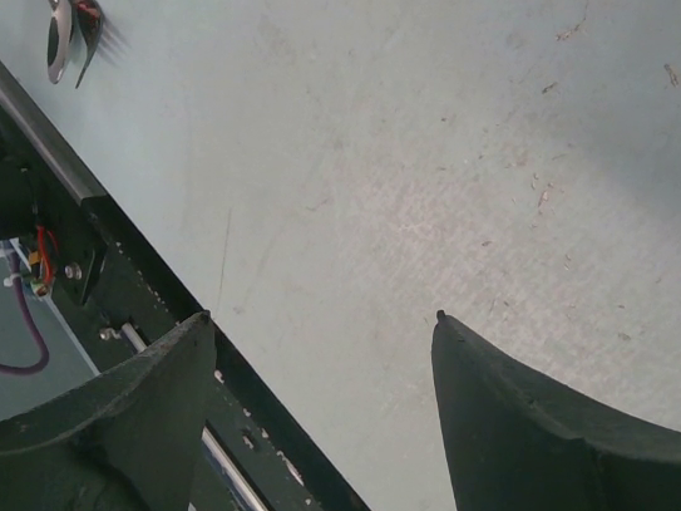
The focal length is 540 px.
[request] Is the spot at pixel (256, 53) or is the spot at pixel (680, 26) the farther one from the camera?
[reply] the spot at pixel (256, 53)
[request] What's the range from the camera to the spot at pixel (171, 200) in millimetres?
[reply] 342 mm
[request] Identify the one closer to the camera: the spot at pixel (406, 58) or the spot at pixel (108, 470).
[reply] the spot at pixel (108, 470)
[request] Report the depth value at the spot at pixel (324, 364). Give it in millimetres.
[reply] 290 mm
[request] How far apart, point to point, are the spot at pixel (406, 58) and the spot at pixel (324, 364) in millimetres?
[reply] 159 mm
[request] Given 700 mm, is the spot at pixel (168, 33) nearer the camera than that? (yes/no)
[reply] yes
